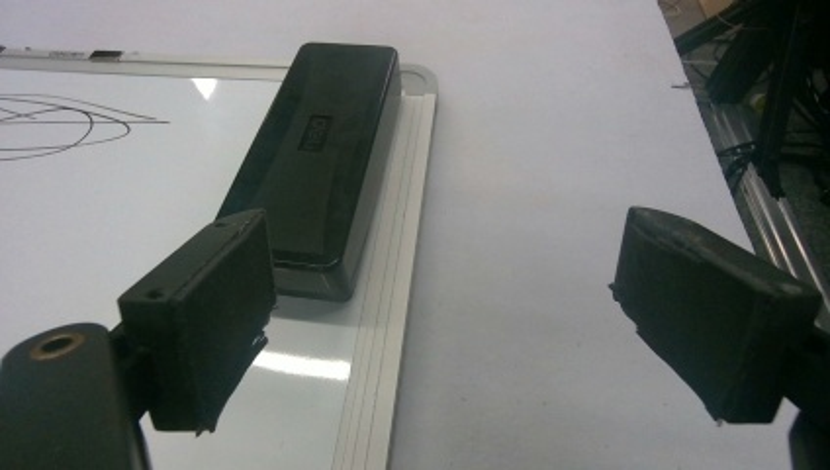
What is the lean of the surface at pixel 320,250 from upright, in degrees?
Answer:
~68 deg.
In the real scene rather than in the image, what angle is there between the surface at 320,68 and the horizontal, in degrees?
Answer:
~2 deg.
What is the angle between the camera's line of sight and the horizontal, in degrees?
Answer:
~56 deg.
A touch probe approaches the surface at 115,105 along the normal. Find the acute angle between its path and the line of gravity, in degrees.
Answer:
~2 deg.
